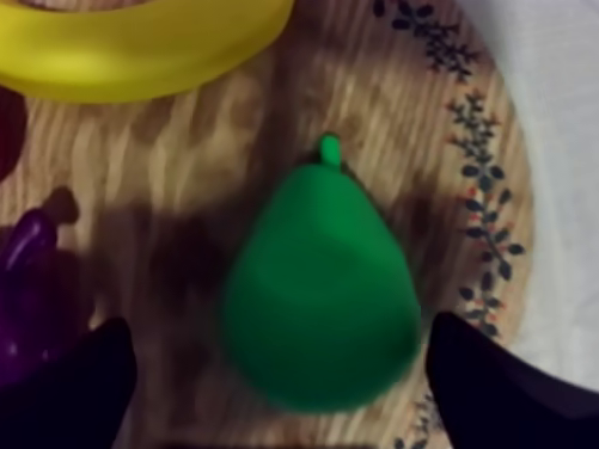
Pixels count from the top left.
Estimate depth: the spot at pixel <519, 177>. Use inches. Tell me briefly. About 6.8 inches.
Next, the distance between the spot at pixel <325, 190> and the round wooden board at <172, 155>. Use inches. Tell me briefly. About 2.4 inches.
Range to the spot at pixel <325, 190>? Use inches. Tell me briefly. Somewhere near 5.6 inches.
